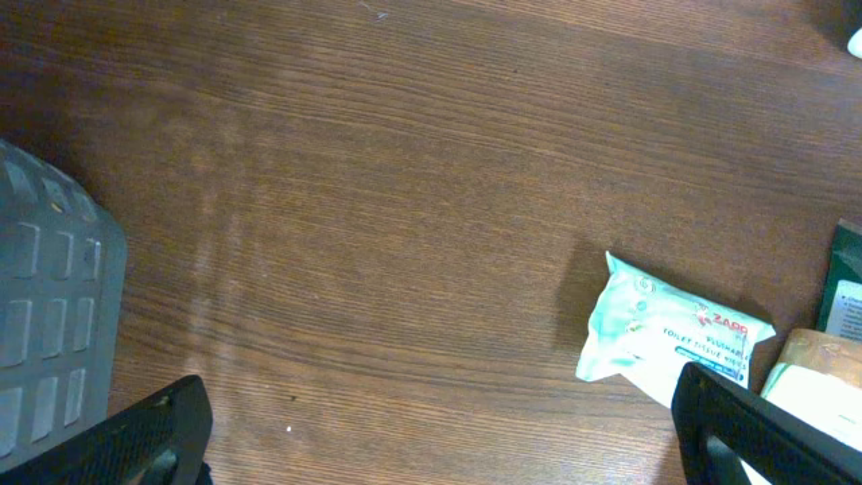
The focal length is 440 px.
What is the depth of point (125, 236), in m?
0.286
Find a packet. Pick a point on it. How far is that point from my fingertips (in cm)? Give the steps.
Where the fingertips would meet: at (428, 398), depth ~ 9.5 cm
Packet: at (660, 329), depth ~ 26.5 cm
Ahead = object depth - fingertip depth = 26.5 - 9.5 = 17.0 cm
Right of the fingertips ~ 14.0 cm
Down from the fingertips ~ 1.9 cm
Straight-line distance = sqrt(ahead**2 + right**2 + down**2) = sqrt(17.0**2 + 14.0**2 + 1.9**2) = 22.1 cm
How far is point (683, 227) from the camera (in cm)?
31.0
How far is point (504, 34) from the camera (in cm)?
32.1
